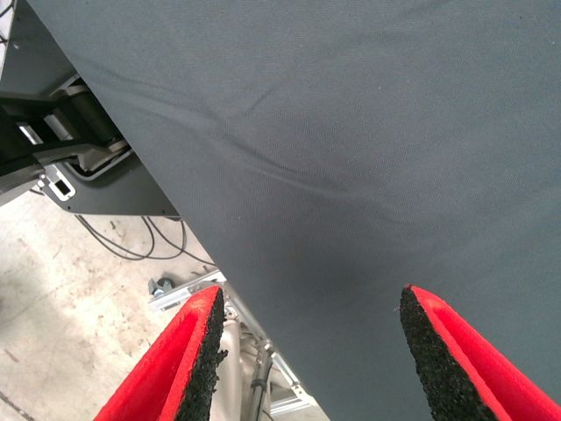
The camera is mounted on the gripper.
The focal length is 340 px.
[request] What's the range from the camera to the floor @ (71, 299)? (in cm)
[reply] Somewhere near 150.6 centimeters.
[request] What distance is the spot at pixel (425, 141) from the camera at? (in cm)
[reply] The camera is 20.7 centimeters from the spot at pixel (425, 141).
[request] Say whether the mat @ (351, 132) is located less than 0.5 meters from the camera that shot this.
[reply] yes
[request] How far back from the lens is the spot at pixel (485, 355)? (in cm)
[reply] It's roughly 6.7 centimeters from the lens.
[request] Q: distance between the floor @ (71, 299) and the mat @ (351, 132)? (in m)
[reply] Close to 1.689 meters.
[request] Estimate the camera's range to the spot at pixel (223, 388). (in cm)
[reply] Depth: 100.4 centimeters.
